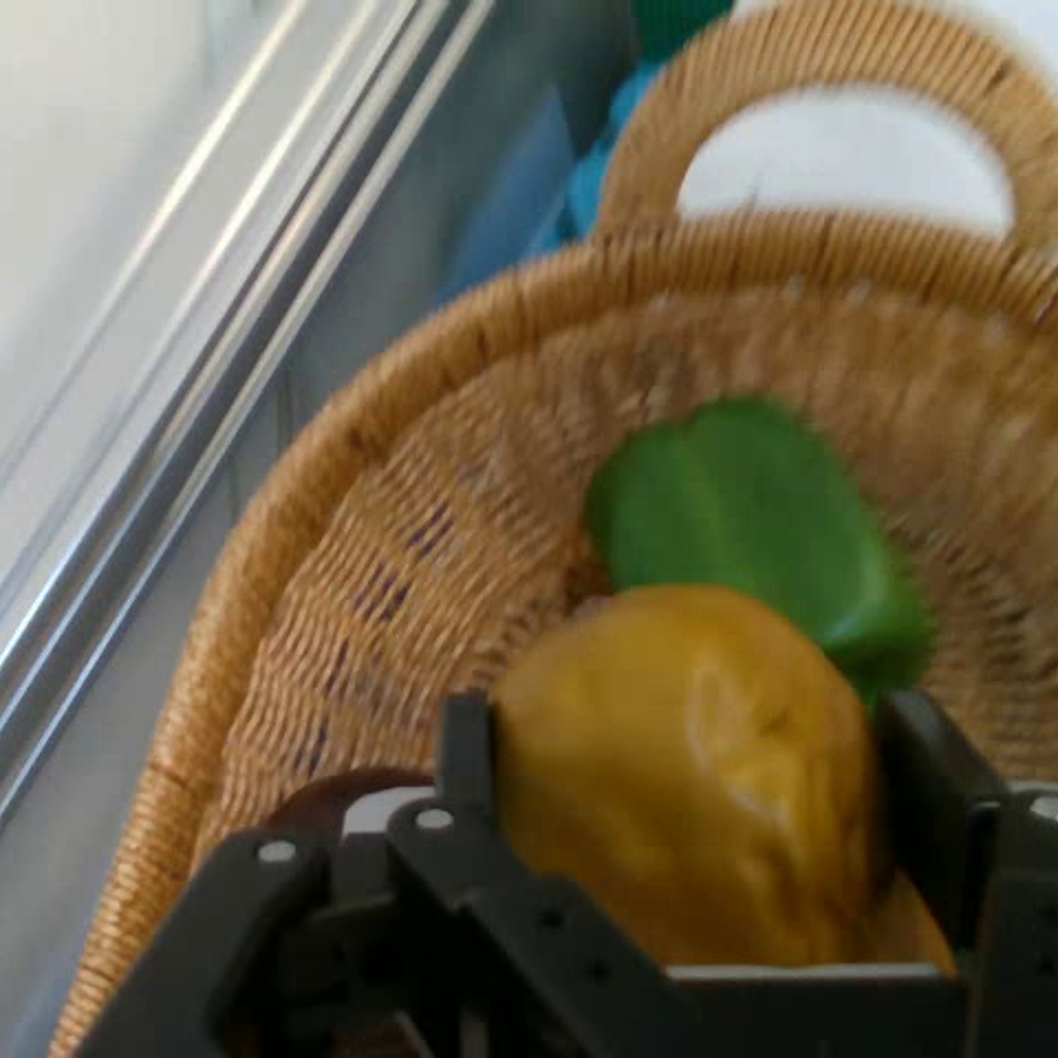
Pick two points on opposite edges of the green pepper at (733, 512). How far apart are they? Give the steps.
True size ≈ 7.9 cm
Opposite edges: (611, 459), (920, 594)
Size in pixels = sqrt((920 - 611)^2 + (594 - 459)^2) = 337 px
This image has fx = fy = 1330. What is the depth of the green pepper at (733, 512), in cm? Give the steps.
Depth = focal length * true size / size in pixels = 1330 * 7.9 / 337 = 31.2 cm
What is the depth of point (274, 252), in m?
0.52
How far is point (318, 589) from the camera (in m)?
0.36
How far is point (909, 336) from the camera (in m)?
0.34
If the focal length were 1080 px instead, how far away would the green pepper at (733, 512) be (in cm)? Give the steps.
Depth = focal length * true size / size in pixels = 1080 * 7.9 / 337 = 25.3 cm
